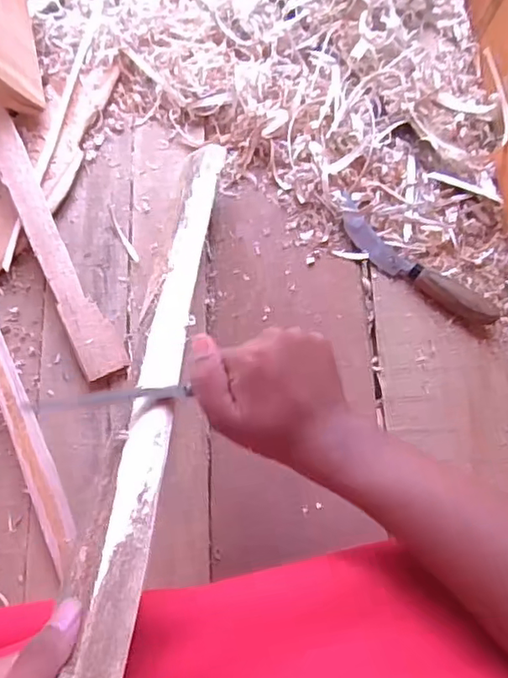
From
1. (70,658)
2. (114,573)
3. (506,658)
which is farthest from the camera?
(506,658)

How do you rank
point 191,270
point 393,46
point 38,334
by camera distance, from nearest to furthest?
point 191,270, point 38,334, point 393,46

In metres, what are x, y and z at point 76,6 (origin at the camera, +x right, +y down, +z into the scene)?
(-0.221, -0.403, 0.706)

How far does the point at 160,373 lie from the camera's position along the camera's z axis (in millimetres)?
393

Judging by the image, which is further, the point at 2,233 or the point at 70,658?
the point at 2,233

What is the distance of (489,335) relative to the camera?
0.62m

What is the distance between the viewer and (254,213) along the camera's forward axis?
657 millimetres

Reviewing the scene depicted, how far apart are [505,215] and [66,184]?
0.49 m

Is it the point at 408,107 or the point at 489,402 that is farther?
the point at 408,107

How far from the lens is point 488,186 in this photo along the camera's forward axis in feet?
2.20

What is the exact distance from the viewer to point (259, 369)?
0.36 m

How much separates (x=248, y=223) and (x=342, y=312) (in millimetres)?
148

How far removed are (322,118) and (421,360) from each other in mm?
298

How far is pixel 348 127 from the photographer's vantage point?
2.168 feet

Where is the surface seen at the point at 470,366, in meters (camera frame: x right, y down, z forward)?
(0.226, 0.033, 0.607)

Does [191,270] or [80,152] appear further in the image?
[80,152]

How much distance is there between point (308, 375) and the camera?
0.37 meters

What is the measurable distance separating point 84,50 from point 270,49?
223 millimetres

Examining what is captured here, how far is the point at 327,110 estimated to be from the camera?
2.211 feet

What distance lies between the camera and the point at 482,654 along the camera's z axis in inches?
13.05

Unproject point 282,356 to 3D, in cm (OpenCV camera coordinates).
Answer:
(1.8, 1.3, 36.5)

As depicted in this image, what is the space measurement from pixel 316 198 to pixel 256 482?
1.069 ft

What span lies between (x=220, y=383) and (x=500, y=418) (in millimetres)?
358
